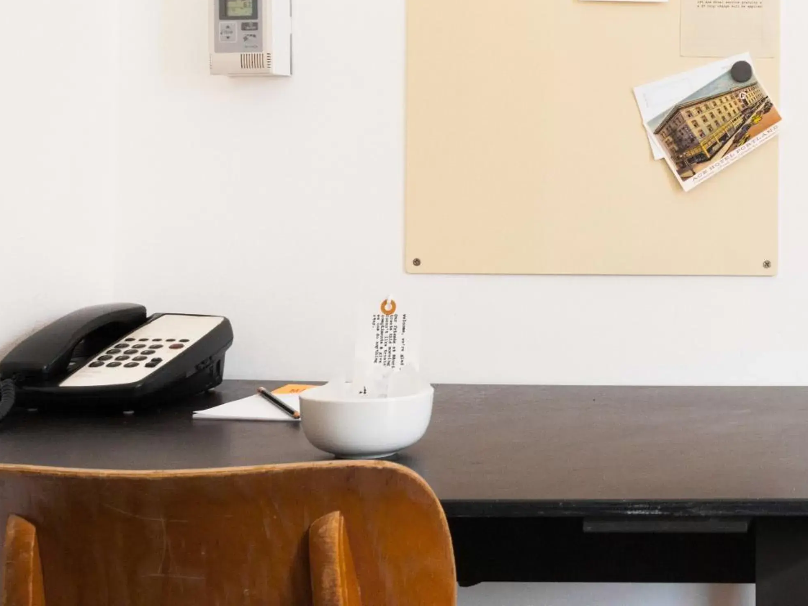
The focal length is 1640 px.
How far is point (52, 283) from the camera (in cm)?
204.0
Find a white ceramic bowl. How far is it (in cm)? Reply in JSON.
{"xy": [363, 420], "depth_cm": 157.7}
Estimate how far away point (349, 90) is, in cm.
217.1
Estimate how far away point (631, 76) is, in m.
2.12
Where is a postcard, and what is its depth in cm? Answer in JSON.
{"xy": [714, 123], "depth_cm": 209.6}
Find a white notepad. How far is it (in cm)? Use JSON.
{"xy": [252, 409], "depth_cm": 186.8}
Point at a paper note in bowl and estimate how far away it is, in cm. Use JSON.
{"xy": [384, 350], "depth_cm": 171.6}
